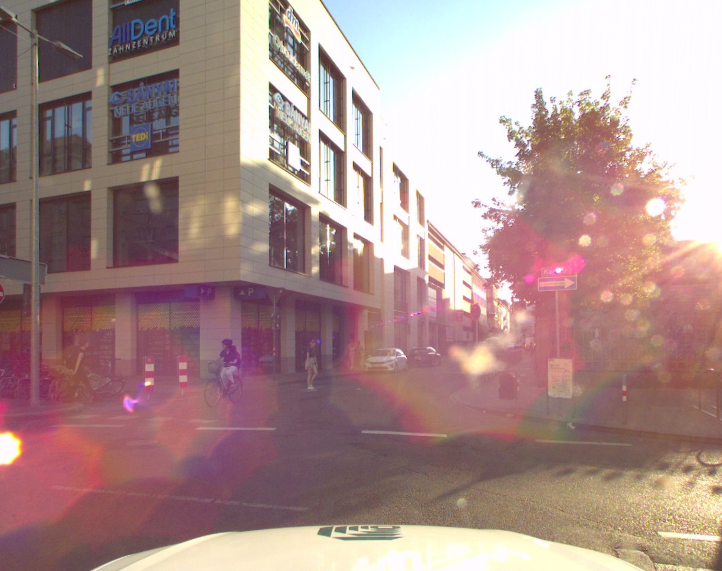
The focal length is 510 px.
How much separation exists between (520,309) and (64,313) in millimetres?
21462

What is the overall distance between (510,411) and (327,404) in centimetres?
460

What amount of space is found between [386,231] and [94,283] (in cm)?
2401

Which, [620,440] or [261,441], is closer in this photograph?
[261,441]

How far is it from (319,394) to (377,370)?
12467mm

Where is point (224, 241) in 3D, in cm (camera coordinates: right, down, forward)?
(-518, -162, 1934)

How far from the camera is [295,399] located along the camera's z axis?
14219 mm

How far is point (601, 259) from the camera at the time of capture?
53.0 feet

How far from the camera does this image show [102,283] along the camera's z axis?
21.3 m

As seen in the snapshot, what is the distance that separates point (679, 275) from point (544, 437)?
59.4 m

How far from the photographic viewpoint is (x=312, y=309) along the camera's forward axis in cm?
2855

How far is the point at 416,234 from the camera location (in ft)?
167

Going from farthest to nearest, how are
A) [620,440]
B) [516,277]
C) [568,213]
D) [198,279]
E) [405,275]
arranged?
1. [405,275]
2. [516,277]
3. [198,279]
4. [568,213]
5. [620,440]

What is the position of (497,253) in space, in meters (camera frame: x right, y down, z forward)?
(5.07, -1.14, 19.04)

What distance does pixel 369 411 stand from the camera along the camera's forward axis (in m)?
11.6

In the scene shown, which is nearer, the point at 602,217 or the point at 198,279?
the point at 602,217

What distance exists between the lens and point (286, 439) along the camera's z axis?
792 centimetres

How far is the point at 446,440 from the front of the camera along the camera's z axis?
26.4 feet

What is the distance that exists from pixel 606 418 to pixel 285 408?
23.7 ft

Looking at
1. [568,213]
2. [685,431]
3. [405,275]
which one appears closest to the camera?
[685,431]

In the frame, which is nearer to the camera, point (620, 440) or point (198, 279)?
point (620, 440)

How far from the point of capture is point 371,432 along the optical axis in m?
8.64

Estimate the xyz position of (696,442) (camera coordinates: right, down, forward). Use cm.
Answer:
(583, 269, 867)
